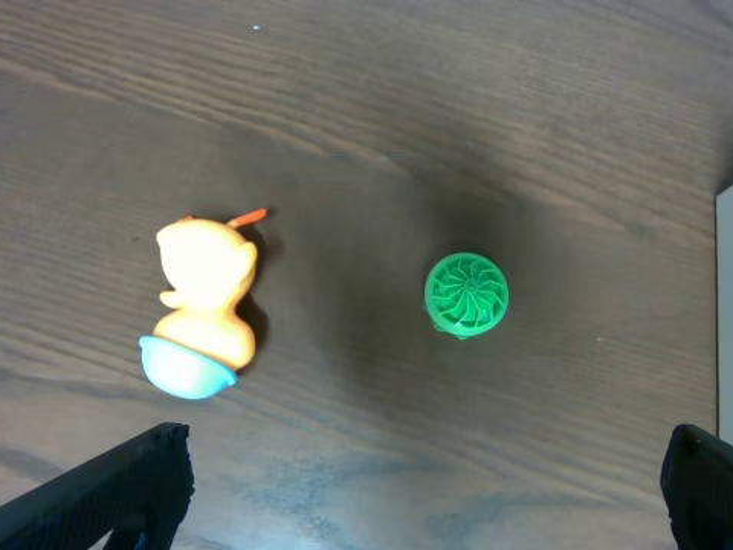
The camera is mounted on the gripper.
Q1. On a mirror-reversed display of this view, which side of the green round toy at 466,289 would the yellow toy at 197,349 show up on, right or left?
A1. Right

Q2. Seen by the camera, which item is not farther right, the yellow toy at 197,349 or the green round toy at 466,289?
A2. The yellow toy

